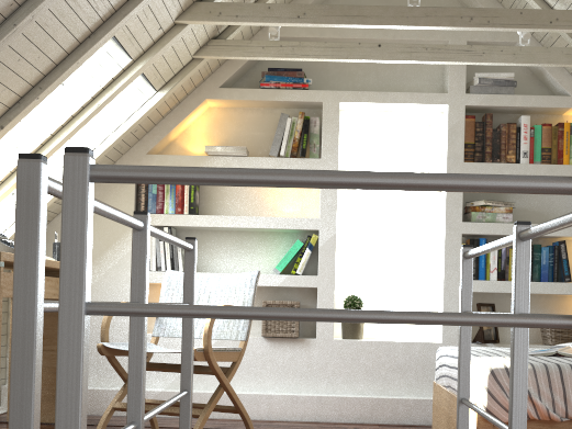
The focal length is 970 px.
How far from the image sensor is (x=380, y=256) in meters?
5.71

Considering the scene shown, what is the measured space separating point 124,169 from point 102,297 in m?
4.29

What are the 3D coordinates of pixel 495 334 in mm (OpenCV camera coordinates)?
(1167, 666, 5317)

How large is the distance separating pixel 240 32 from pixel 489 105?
142cm

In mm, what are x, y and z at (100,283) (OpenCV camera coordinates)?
(-1035, 388, 5392)

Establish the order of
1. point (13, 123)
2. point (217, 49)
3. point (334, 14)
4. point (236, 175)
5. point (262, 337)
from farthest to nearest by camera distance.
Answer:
point (262, 337), point (217, 49), point (334, 14), point (13, 123), point (236, 175)

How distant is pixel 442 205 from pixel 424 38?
932mm

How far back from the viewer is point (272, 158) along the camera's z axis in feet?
17.8

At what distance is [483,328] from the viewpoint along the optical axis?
5.22m

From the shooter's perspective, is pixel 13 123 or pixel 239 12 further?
pixel 239 12

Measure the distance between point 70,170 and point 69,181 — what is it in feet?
0.04

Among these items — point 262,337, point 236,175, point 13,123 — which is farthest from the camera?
point 262,337

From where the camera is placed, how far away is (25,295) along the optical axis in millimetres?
1257

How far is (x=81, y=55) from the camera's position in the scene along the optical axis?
378 centimetres

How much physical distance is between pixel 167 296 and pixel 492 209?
194 centimetres

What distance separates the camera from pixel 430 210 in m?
5.62

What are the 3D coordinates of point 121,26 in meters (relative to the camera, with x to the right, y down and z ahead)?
(-0.64, -0.73, 3.84)

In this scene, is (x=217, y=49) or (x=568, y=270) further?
(x=568, y=270)

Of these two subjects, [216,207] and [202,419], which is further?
[216,207]

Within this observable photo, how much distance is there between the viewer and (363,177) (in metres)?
1.20

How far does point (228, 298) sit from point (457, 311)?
1.51m

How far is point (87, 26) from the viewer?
372cm

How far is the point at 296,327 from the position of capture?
17.3ft
